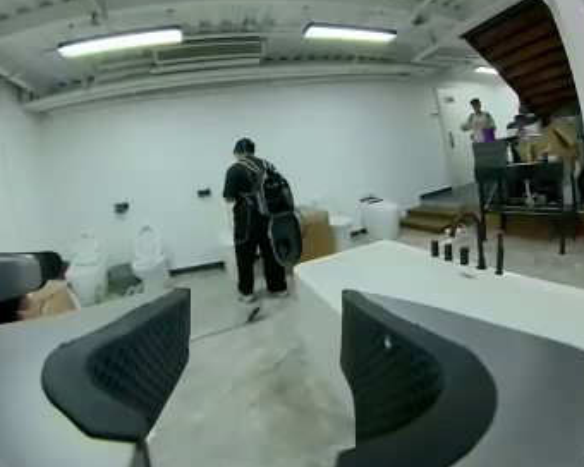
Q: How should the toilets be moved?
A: Carefully, supporting the base, without knocking them.
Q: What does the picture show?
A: A gripper's view of a white-walled room with toilets, a white tub with dark taps, and two people, one of them wearing a backpack.
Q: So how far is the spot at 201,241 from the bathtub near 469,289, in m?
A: 3.1 m
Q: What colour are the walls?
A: White.
